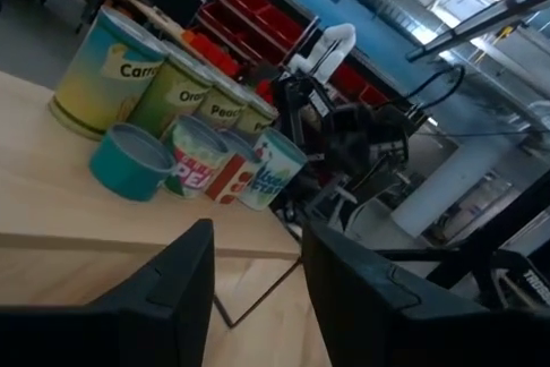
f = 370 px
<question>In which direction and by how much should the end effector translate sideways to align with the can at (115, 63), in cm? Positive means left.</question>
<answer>+10.4</answer>
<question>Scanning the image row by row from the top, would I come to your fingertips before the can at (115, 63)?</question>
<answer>no</answer>
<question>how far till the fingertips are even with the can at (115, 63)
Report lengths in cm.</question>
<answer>21.4</answer>
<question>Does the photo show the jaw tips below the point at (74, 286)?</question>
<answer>no</answer>
